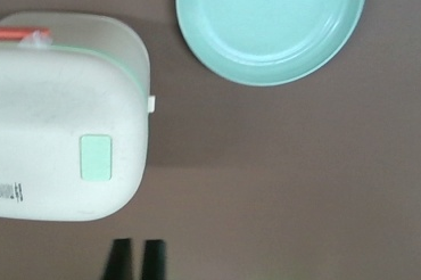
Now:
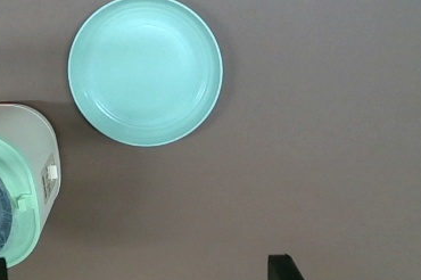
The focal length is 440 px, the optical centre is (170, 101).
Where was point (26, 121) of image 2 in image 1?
[127, 41]
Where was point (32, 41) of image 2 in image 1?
out of view
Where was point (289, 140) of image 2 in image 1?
[412, 95]
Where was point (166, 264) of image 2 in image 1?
[244, 212]
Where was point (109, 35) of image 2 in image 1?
out of view
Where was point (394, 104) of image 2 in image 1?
out of view
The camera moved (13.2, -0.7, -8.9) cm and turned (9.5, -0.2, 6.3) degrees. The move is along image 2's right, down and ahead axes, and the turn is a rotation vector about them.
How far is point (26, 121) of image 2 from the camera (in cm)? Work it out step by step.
Same point in image 1: (127, 41)
Lens distortion: small
Corrected for the turn = (127, 41) rotated by (-9.5, 0.2, -6.3) degrees = (127, 119)
Parallax in x = 127 - 26 = 101 px
Pixels from centre = 127 - 170 = -43 px
Depth = (focal length * move right - pixels from centre * move ahead) / parallax = (440 * 13.2 - (-43) * (-8.9)) / 101 = (5808 - 382.7) / 101 = 5425.3 / 101 = 53.7 cm
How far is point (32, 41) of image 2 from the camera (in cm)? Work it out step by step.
Same point in image 1: out of view, so can't triangulate
Depth: about 57.9 cm
